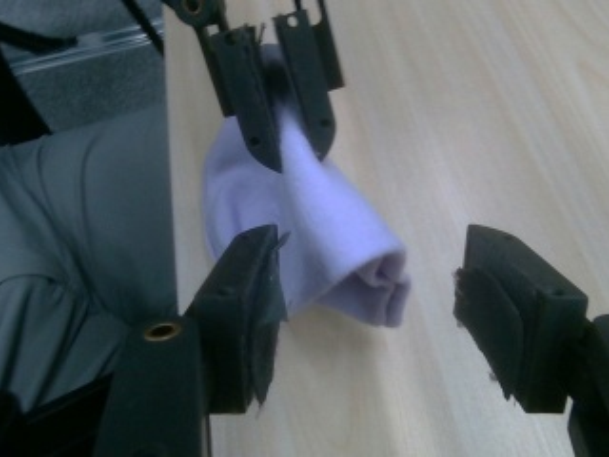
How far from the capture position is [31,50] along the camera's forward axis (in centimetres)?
104.5

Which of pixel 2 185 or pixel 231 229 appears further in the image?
pixel 2 185

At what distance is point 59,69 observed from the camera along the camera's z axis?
105.6cm

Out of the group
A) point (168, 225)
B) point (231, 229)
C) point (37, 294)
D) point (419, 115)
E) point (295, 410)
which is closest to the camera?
point (231, 229)

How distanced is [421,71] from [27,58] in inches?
46.82

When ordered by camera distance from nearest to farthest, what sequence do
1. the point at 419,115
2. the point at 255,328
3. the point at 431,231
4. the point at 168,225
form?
the point at 255,328 < the point at 431,231 < the point at 419,115 < the point at 168,225

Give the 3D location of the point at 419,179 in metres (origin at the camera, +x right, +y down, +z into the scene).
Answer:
(0.060, -0.025, 0.210)

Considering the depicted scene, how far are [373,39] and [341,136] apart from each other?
76 mm

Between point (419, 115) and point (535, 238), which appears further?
point (419, 115)

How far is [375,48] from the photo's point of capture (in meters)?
0.25

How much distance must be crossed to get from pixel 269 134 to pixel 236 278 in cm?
5.7

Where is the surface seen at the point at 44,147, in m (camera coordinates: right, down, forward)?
(-0.198, -0.062, 0.329)

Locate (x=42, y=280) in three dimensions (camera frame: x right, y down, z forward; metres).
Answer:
(-0.159, 0.032, 0.263)

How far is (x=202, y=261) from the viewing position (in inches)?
8.14

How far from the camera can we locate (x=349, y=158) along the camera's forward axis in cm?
22.0

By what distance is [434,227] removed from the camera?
0.20 meters

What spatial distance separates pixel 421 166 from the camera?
8.37 inches

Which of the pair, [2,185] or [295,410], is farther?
[2,185]

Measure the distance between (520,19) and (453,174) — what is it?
0.12m

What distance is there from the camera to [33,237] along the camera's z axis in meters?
0.28

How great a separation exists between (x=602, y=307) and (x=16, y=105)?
458 millimetres

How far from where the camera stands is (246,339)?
7.1 centimetres

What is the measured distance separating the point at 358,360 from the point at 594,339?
12.4 cm
